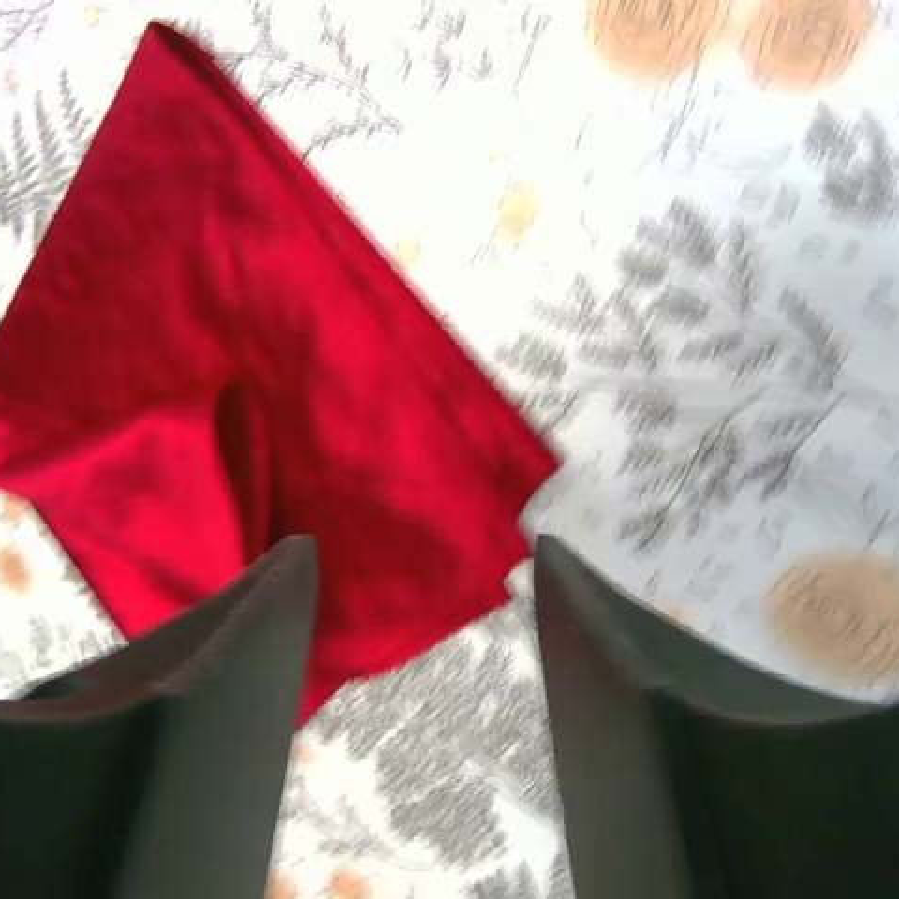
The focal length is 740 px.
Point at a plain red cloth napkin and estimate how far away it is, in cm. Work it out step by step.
Pixel: (210, 379)
Edges: (52, 219), (426, 649)
Size in the image = √((426 − 52)² + (649 − 219)²) = 570 px
True size ≈ 24.6 cm
Distance from the camera = focal length × true size ÷ size in the image = 740 × 24.6 ÷ 570 = 31.9 cm
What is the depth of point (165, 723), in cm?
6.2
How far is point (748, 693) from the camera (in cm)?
7.2
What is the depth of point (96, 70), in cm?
30.3
